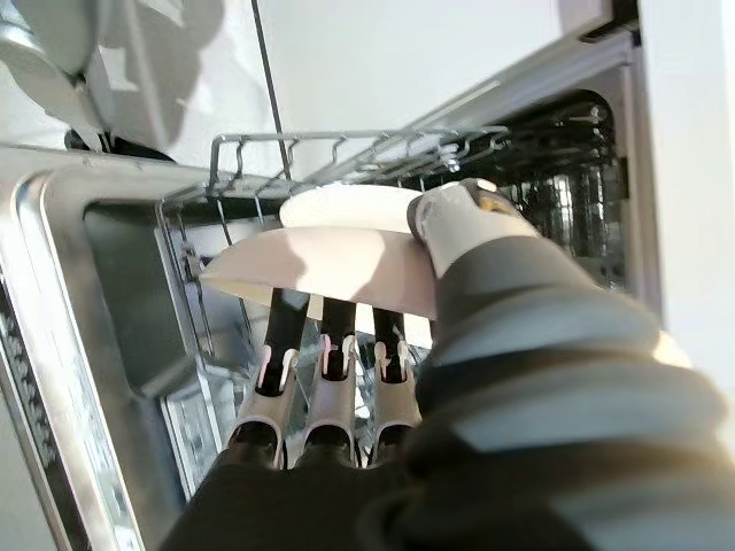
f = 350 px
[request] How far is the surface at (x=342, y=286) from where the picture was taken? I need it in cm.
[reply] About 10.1 centimeters from the camera.
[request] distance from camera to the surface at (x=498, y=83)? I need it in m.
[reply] The surface at (x=498, y=83) sits about 0.333 meters away.
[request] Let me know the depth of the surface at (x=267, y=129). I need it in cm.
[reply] I'd say 80.0 centimeters.
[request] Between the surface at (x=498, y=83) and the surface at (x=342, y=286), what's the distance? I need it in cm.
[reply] Best guess: 32.7 centimeters.
